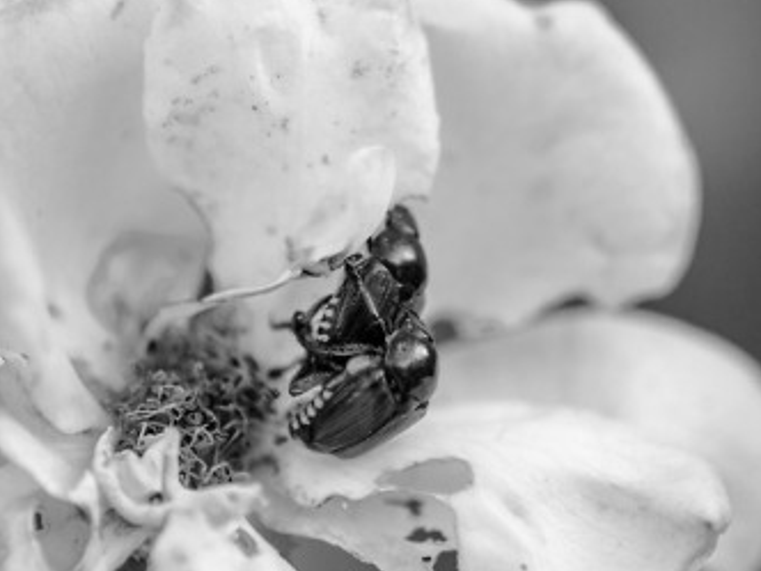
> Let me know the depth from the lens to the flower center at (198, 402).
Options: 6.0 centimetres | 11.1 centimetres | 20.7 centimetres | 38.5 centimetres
20.7 centimetres
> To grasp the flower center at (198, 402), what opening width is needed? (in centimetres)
1.2 centimetres
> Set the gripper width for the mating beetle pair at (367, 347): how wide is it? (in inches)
0.4 inches
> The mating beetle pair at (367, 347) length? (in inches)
0.7 inches
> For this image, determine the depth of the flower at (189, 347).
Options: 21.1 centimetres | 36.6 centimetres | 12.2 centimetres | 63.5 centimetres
21.1 centimetres
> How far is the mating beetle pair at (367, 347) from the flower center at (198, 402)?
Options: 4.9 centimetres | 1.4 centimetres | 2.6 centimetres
1.4 centimetres
